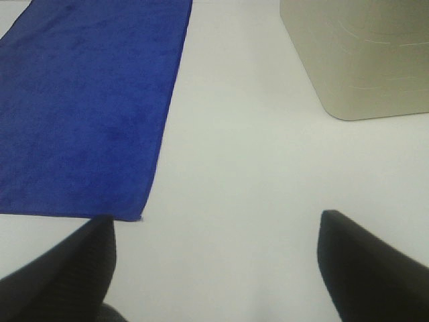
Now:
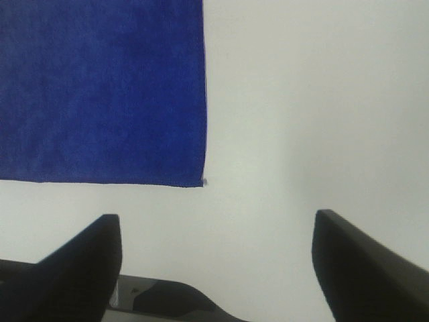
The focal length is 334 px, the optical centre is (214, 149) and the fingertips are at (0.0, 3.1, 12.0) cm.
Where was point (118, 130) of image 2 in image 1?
[83, 180]
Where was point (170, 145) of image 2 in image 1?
[122, 192]
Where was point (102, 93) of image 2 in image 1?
[80, 156]
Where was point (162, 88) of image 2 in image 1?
[127, 158]
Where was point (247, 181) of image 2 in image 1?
[174, 219]
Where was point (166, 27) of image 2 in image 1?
[140, 127]
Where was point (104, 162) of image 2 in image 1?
[61, 201]
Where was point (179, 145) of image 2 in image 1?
[128, 193]
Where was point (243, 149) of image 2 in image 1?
[175, 199]
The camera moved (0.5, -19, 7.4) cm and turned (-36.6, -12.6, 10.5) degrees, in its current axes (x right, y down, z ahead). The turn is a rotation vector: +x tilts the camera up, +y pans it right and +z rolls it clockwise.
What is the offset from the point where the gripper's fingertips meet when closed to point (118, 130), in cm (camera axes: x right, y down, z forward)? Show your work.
In image 1: (83, 180)
Lens distortion: small
Without the rotation = (83, 180) rotated by (36.6, 12.6, -10.5) degrees = (139, -28)
Parallax in y = -28 - 130 = -158 px
Pixels from centre = -28 - 149 = -177 px
Depth = (focal length * move down - pixels from centre * move ahead) / parallax = (334 * (-19) - (-177) * 7.4) / (-158) = (-6346 - (-1309.8)) / (-158) = -5036.2 / (-158) = 31.9 cm
Right of the camera = (x - centre x) * depth / focal length = (118 - 214) * 31.9 / 334 = -9.2 cm
Down from the camera = (y - centre y) * depth / focal length = (130 - 149) * 31.9 / 334 = -1.8 cm
Offset = (right, down, depth) - fingertips = (-9.2, -1.8, 31.9) - (0.0, 3.1, 12.0) = (-9.2, -4.9, 19.9) cm
Would the fingertips close on that exact spot? no
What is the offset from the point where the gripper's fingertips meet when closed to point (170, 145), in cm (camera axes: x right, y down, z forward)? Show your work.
In image 1: (122, 192)
Lens distortion: small
Without the rotation = (122, 192) rotated by (36.6, 12.6, -10.5) degrees = (182, -23)
Parallax in y = -23 - 145 = -168 px
Pixels from centre = -23 - 149 = -172 px
Depth = (focal length * move down - pixels from centre * move ahead) / parallax = (334 * (-19) - (-172) * 7.4) / (-168) = (-6346 - (-1272.8)) / (-168) = -5073.2 / (-168) = 30.2 cm
Right of the camera = (x - centre x) * depth / focal length = (170 - 214) * 30.2 / 334 = -4.0 cm
Down from the camera = (y - centre y) * depth / focal length = (145 - 149) * 30.2 / 334 = -0.4 cm
Offset = (right, down, depth) - fingertips = (-4.0, -0.4, 30.2) - (0.0, 3.1, 12.0) = (-4.0, -3.5, 18.2) cm
Would the fingertips close on that exact spot? no
